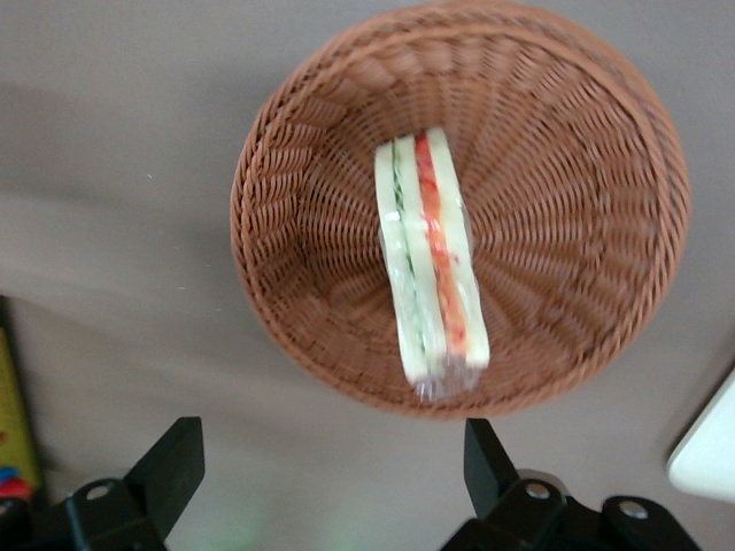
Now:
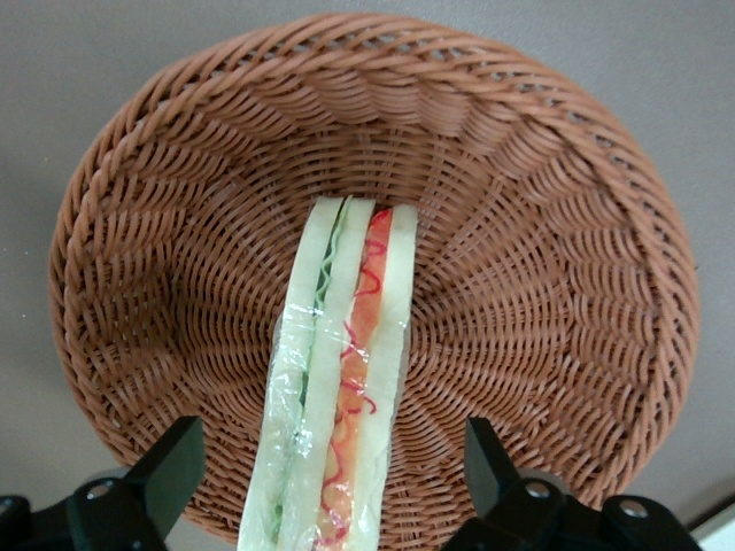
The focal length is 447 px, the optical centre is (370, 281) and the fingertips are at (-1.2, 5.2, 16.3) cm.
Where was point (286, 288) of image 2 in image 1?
[377, 217]
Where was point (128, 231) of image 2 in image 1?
[268, 218]
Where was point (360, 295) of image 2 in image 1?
[424, 194]
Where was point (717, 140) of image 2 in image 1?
out of view
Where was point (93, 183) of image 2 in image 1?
[245, 190]
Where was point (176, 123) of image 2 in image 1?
[278, 135]
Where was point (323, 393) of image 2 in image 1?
[422, 262]
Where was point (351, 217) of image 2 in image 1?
[402, 151]
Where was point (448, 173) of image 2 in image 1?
[456, 96]
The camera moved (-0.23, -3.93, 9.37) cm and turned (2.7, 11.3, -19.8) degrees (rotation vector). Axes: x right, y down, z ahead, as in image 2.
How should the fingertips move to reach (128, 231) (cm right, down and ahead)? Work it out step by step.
Same point in image 1: (268, 218)
Lens distortion: small
With the camera's turn undone = (268, 218) rotated by (-2.7, -11.3, 19.8) degrees = (199, 188)
Disparity in x = 199 - 128 = 71 px
Pixels from centre = 199 - 370 = -171 px
Depth = (focal length · move right - pixels from centre · move ahead) / disparity = (447 · (-0.23) - (-171) · 9.37) / 71 = (-102.81 - (-1602.27)) / 71 = 1499.46 / 71 = 21.1 cm
Right of the camera ≈ -11.6 cm
Down from the camera ≈ -2.4 cm
From the fingertips = (right, down, depth) - fingertips = (-11.6, -2.4, 21.1) - (-1.2, 5.2, 16.3) = (-10.4, -7.6, 4.8) cm
Is that point where the fingertips would close? no
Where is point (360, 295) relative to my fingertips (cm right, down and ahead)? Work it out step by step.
Same point in image 1: (424, 194)
Lens distortion: small
With the camera's turn undone = (424, 194) rotated by (-2.7, -11.3, 19.8) degrees = (359, 224)
Disparity in y = 224 - 295 = -71 px
Pixels from centre = 224 - 281 = -57 px
Depth = (focal length · move down - pixels from centre · move ahead) / disparity = (447 · (-3.93) - (-57) · 9.37) / (-71) = (-1756.71 - (-534.09)) / (-71) = -1222.62 / (-71) = 17.2 cm
Right of the camera = (x - centre x) · depth / focal length = (360 - 370) · 17.2 / 447 = -0.4 cm
Down from the camera = (y - centre y) · depth / focal length = (295 - 281) · 17.2 / 447 = 0.5 cm
From the fingertips = (right, down, depth) - fingertips = (-0.4, 0.5, 17.2) - (-1.2, 5.2, 16.3) = (0.8, -4.7, 0.9) cm
Is that point where the fingertips would close? no
